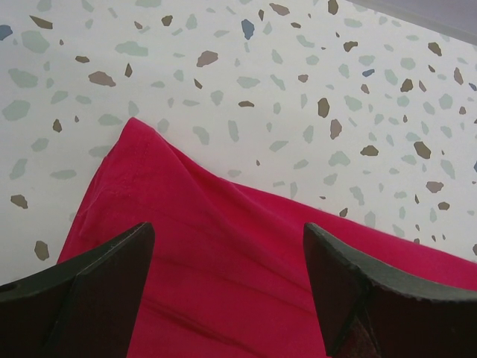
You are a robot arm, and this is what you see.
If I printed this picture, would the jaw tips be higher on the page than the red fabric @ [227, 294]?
Yes
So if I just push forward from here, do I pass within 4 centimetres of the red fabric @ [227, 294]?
No
